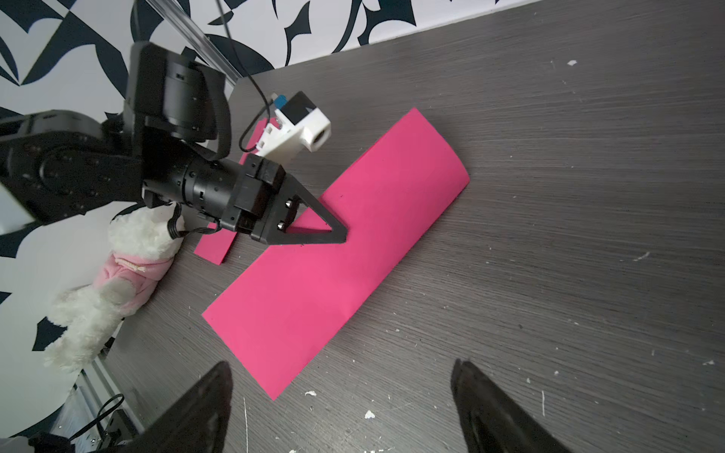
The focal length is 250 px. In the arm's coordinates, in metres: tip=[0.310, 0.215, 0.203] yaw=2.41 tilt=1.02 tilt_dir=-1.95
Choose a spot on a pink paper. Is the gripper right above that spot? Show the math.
Pink paper: at (295, 296)
Spot straight below the gripper: (449, 369)
Offset right in the image ~ -0.117 m
Offset up in the image ~ 0.058 m
Image right, in the arm's axes = (cos(yaw), sin(yaw)) = (cos(2.41), sin(2.41)) = (-0.744, 0.668)
Image up, in the arm's axes = (-sin(yaw), cos(yaw)) = (-0.668, -0.744)
Move = offset right * image right + offset up * image up = -0.117 * (-0.744, 0.668) + 0.058 * (-0.668, -0.744) = (0.048, -0.121) m
Target = tip + move = (0.310, 0.215) + (0.048, -0.121) = (0.358, 0.094) m
Distance to move = sqrt(0.048**2 + (-0.121)**2) = 0.130 m
Lined up (within 0.02 m)? 0.130 >= 0.02, so no
